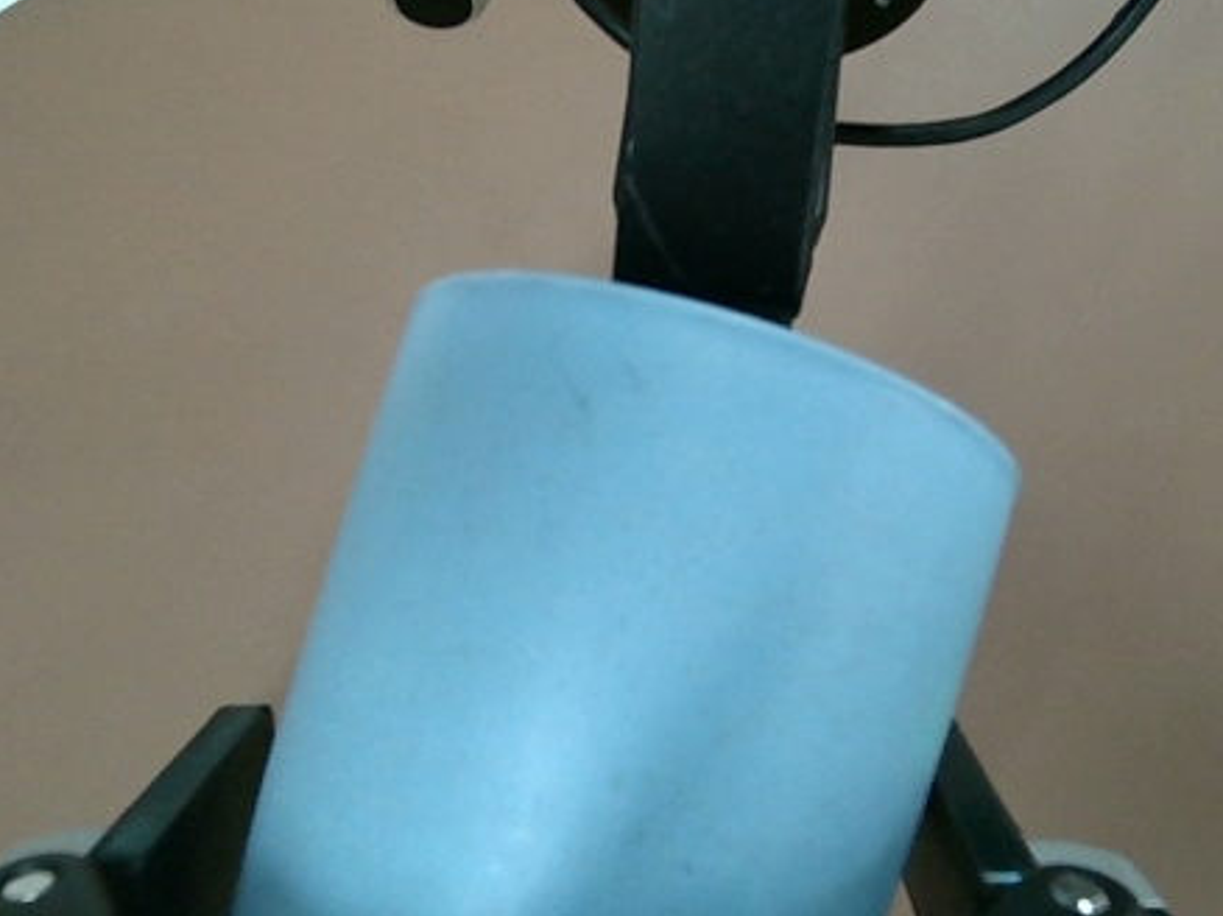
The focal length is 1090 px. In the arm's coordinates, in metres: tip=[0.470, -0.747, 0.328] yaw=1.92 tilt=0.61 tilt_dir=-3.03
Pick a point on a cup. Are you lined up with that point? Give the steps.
Cup: at (646, 668)
Going straight down, the gripper lands at: (583, 778)
Offset right in the image ≈ 0.000 m
Offset up in the image ≈ 0.000 m
Image right, in the arm's axes = (cos(yaw), sin(yaw)) = (cos(1.92), sin(1.92)) = (-0.342, 0.940)
Image up, in the arm's axes = (-sin(yaw), cos(yaw)) = (-0.940, -0.342)
Move = offset right × image right + offset up × image up = 0.000 × (-0.342, 0.940) + 0.000 × (-0.940, -0.342) = (0.000, 0.000) m
Goal = tip + move = (0.470, -0.747) + (0.000, 0.000) = (0.470, -0.747) m
Length of the move = √(0.000² + 0.000²) = 0.000 m
Lined up (within 0.02 m)? 0.000 < 0.02, so yes
